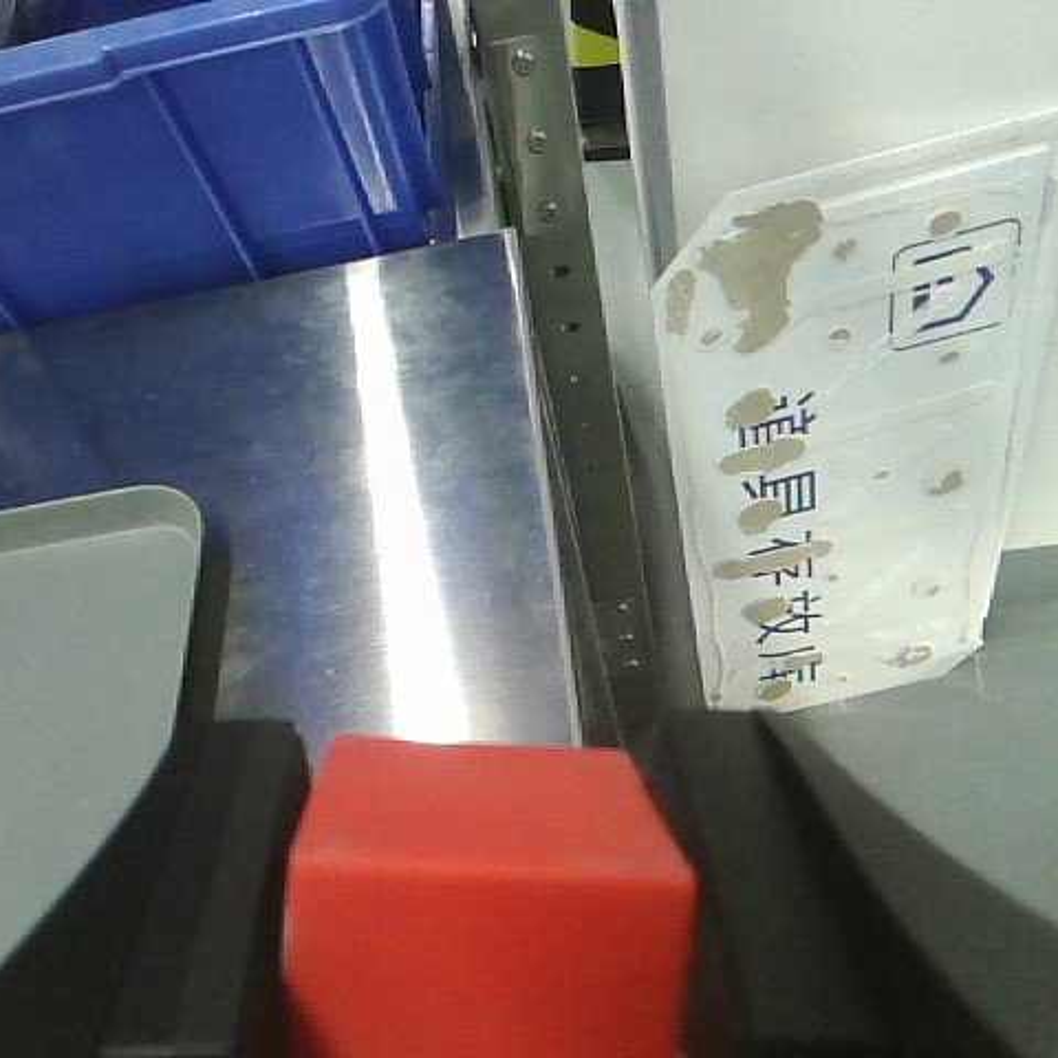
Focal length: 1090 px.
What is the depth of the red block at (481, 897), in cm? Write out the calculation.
Physical size ≈ 3.2 cm
Endpoints: (289, 897), (695, 897)
Apparent size = 695 − 289 = 406 px
Depth = focal length × physical size ÷ apparent size = 1090 × 3.2 ÷ 406 = 8.6 cm
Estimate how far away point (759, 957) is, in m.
0.080
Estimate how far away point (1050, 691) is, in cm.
116.5
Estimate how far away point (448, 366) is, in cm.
49.2
